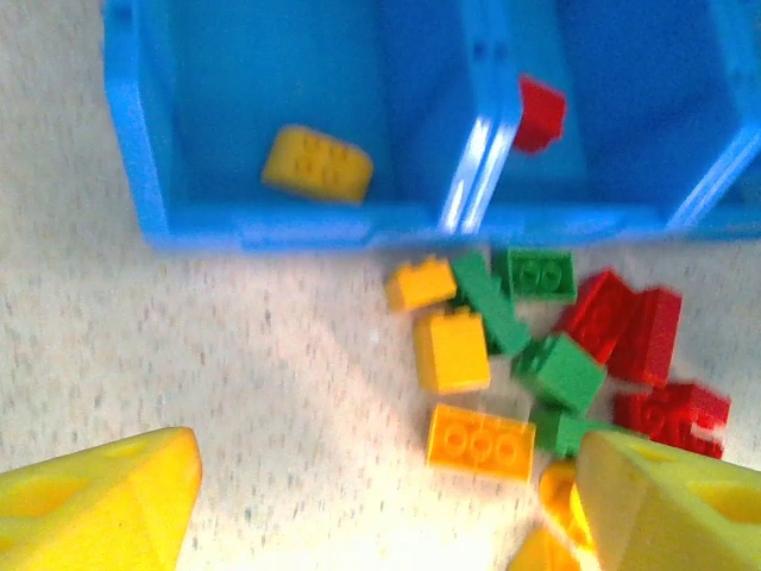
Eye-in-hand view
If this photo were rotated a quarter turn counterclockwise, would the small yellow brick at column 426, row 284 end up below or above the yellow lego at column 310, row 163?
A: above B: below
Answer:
A: above
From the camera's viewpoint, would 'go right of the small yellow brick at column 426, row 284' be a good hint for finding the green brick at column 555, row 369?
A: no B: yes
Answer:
B: yes
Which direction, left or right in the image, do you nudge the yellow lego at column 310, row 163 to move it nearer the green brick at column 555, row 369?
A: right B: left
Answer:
A: right
